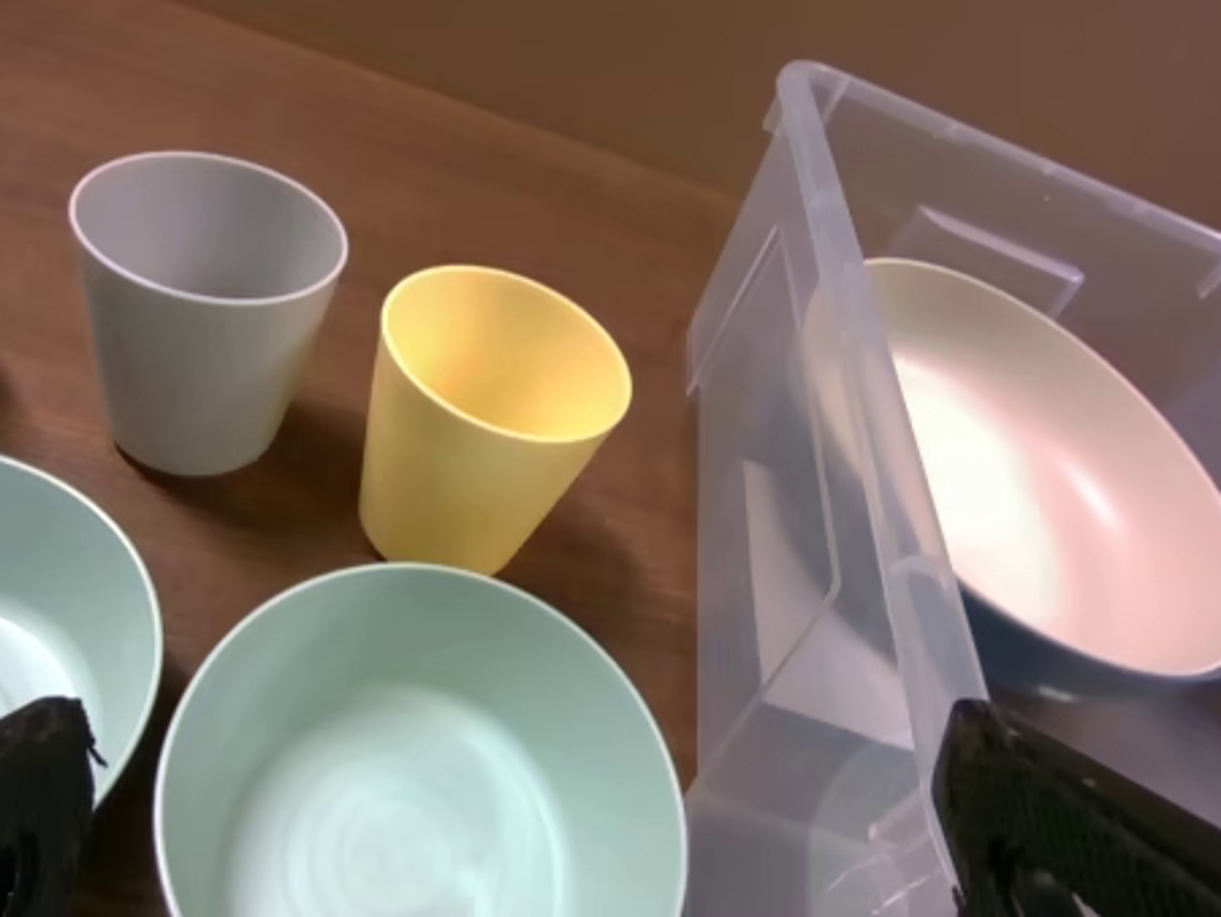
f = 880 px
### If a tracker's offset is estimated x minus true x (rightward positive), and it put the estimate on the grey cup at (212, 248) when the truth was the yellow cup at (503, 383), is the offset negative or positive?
negative

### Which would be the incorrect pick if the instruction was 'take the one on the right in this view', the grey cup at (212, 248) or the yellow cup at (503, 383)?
the grey cup

